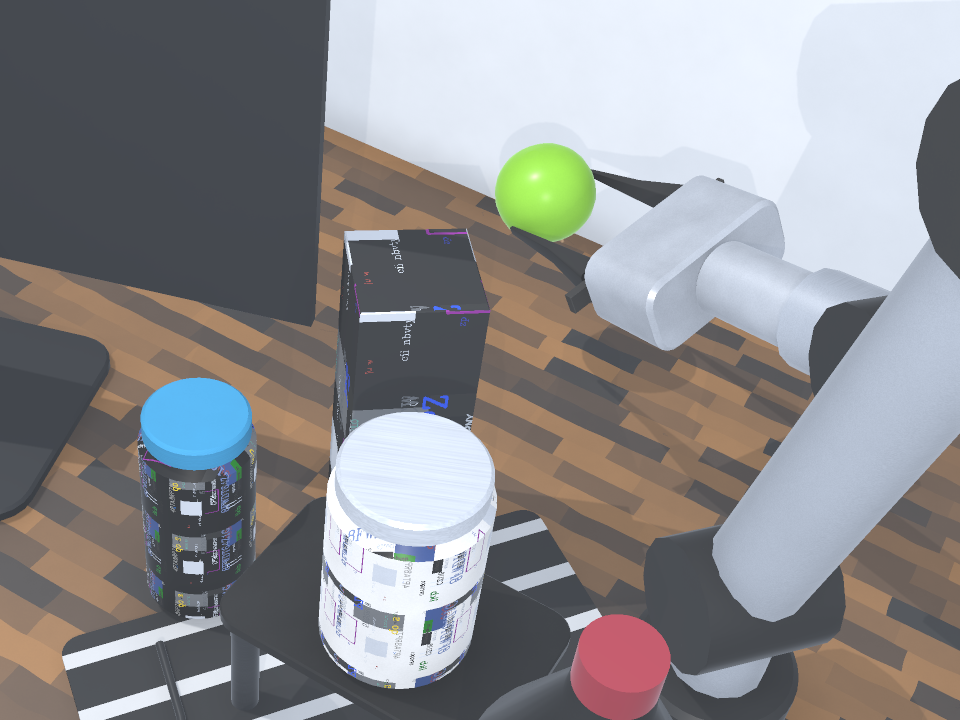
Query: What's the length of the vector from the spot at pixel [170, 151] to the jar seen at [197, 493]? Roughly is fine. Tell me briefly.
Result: My estimate is 0.18m.
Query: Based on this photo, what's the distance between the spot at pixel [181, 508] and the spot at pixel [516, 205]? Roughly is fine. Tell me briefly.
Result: Roughly 0.30m in a straight line.
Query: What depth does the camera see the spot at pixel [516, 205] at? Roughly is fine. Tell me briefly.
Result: It's about 0.89m away.
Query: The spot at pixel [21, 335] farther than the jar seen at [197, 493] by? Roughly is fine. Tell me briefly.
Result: Around 0.23m deeper.
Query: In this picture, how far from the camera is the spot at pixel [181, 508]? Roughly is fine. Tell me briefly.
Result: 0.73m.
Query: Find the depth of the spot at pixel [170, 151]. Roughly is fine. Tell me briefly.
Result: Roughly 0.72m.
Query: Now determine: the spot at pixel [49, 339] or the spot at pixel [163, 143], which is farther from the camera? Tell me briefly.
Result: The spot at pixel [49, 339] is the more distant one.
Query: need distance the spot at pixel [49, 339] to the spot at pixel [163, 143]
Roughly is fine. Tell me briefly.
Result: They're about 0.28m apart.
